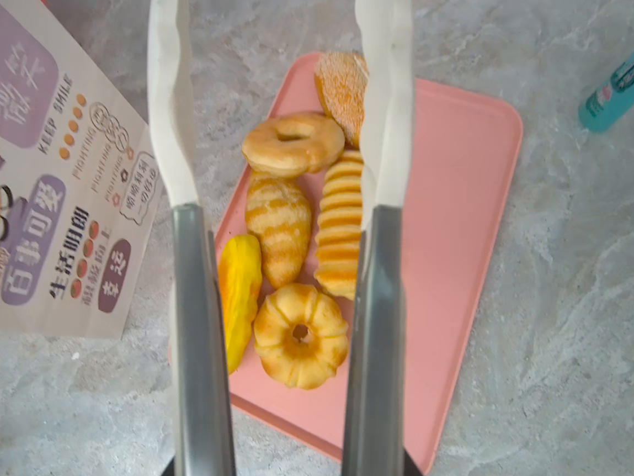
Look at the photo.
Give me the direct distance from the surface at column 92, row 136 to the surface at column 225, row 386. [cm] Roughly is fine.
32 cm
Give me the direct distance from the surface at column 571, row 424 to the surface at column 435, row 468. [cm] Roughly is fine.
13 cm
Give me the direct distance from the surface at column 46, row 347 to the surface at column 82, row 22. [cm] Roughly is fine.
42 cm
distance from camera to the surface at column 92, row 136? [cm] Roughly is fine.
31 cm
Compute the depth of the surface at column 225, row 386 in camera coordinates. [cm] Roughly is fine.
7 cm
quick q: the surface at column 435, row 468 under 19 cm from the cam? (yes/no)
No
